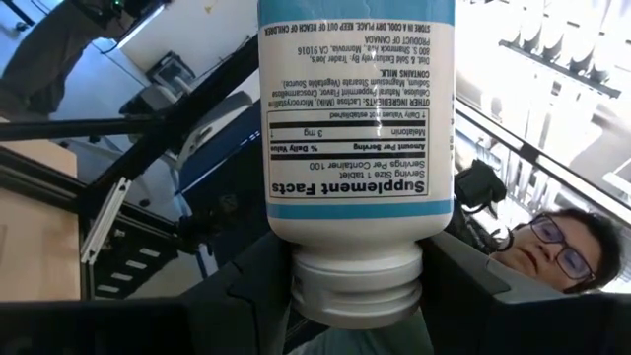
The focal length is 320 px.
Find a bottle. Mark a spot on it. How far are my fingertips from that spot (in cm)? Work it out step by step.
Where the fingertips would meet: pixel (348, 236), depth ≈ 11.0 cm
Bottle: pixel (360, 117), depth ≈ 7.3 cm
Ahead = object depth - fingertip depth = 7.3 - 11.0 = -3.7 cm
Right of the fingertips ≈ -0.1 cm
Down from the fingertips ≈ -3.3 cm
Distance = √(ahead² + right² + down²) = √((-3.7)² + (-0.1)² + (-3.3)²) = 5.0 cm
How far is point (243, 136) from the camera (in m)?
2.773
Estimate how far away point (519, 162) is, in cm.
318.7
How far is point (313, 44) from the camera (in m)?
0.072
